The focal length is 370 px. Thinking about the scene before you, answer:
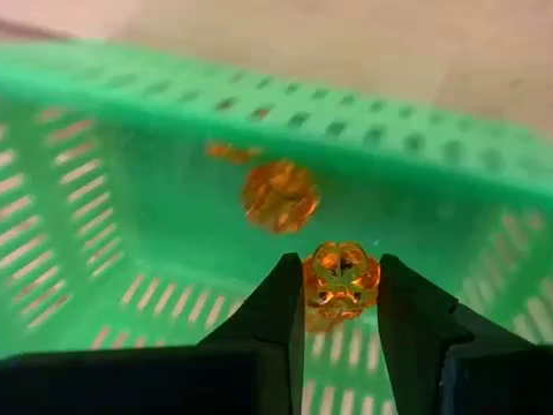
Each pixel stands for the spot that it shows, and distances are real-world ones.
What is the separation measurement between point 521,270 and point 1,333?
14.9cm

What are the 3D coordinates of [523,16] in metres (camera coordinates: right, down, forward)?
(0.054, -0.042, 0.076)

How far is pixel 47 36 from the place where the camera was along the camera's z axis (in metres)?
0.12

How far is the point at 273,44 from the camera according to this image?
9.7 centimetres

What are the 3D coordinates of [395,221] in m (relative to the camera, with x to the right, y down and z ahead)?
(0.038, 0.005, 0.116)

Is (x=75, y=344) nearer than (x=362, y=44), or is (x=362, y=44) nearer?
(x=362, y=44)

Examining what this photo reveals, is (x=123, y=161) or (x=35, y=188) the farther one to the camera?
(x=123, y=161)

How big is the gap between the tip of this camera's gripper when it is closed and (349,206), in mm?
21

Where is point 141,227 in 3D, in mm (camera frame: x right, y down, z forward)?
(-52, 8, 149)

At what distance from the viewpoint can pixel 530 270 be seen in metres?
0.09

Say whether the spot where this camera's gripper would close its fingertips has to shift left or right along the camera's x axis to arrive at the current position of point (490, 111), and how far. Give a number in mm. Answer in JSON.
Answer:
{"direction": "right", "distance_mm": 32}

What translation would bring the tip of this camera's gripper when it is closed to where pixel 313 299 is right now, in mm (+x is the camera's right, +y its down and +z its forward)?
(-11, 6, -9)

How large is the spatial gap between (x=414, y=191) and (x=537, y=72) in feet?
0.14

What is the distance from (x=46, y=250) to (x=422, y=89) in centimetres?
12.0

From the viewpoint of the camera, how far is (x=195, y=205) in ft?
0.45

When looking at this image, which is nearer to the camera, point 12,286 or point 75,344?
point 12,286

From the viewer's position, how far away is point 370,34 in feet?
0.29

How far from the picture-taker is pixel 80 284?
138mm

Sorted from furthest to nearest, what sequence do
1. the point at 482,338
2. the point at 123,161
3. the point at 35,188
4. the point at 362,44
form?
the point at 123,161 → the point at 35,188 → the point at 362,44 → the point at 482,338

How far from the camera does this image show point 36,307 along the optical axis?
12.6 cm

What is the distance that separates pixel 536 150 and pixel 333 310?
0.07 metres

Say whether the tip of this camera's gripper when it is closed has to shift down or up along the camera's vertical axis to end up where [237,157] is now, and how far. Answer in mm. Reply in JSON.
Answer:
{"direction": "up", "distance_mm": 34}

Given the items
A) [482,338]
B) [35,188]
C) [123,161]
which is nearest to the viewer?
[482,338]

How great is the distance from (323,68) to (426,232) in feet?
0.20

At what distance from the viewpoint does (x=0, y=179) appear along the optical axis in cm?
10.2

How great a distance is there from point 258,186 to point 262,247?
0.097ft

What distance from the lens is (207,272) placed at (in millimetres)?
155
